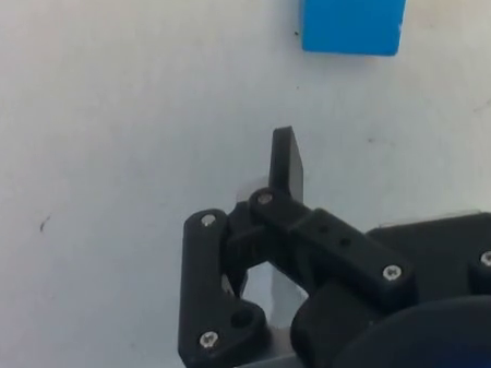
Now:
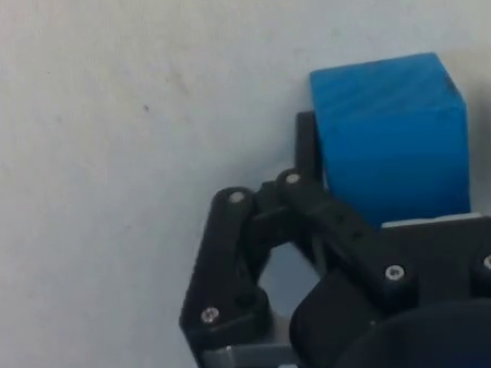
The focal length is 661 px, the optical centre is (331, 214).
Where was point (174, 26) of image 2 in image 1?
out of view
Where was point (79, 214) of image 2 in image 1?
[116, 5]
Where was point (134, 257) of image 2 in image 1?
[151, 51]
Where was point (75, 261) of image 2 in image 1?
[105, 45]
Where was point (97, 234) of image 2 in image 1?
[126, 25]
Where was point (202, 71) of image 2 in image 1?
out of view
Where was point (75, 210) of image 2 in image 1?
[114, 0]
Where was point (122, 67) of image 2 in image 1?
out of view
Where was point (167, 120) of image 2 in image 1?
out of view
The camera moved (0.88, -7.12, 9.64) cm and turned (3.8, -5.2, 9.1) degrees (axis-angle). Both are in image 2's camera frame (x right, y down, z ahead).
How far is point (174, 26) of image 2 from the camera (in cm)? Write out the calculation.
Match in image 1: out of view, so can't triangulate
Depth by eye ≈ 24.0 cm
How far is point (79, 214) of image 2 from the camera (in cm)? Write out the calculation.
Match in image 1: (116, 5)
Lens distortion: small
Without the rotation = (116, 5) rotated by (-3.8, 5.2, -9.1) degrees = (158, 87)
Shift in y = 87 − 214 = -127 px
Pixels from centre = 87 − 214 = -127 px
Depth = (focal length × move down − pixels from centre × move ahead) ÷ shift = (661 × (-7.12) − (-127) × 9.64) ÷ (-127) = (-4706.32 − (-1224.28)) ÷ (-127) = -3482.04 ÷ (-127) = 27.4 cm
